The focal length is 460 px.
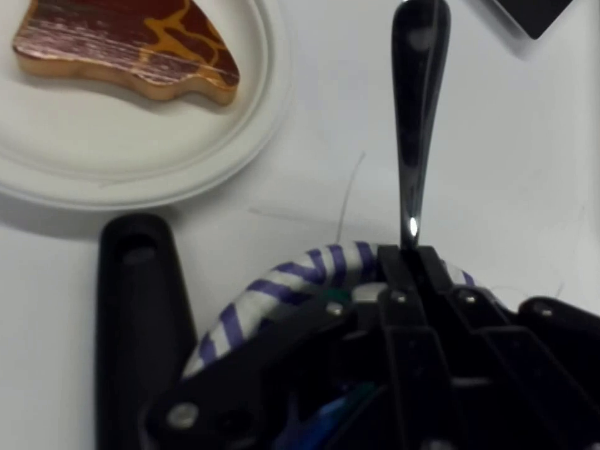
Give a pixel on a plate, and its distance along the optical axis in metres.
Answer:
[105, 134], 0.187 metres

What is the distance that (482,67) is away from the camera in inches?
10.59

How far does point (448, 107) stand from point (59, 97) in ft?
0.622

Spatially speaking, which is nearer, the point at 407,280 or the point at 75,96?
the point at 407,280

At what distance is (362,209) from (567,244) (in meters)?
0.128

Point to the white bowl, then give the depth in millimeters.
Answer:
(242, 312), 146 millimeters

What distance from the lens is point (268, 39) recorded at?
21.3 cm

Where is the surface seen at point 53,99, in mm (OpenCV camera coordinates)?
(-96, -49, 184)

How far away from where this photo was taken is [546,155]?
266mm

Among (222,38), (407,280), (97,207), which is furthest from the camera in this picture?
(222,38)

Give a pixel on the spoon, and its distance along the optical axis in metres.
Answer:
(416,93), 0.142 metres

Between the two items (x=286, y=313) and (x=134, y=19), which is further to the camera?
(x=134, y=19)

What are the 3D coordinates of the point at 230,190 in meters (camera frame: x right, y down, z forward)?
(-0.030, -0.015, 0.199)

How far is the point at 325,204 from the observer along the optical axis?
0.211 m

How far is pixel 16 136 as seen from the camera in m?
0.176

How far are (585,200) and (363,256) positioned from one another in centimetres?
17.8

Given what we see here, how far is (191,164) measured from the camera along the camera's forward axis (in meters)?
0.182

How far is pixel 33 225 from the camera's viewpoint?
172 mm

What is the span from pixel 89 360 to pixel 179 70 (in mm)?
118

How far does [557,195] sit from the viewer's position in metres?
0.260
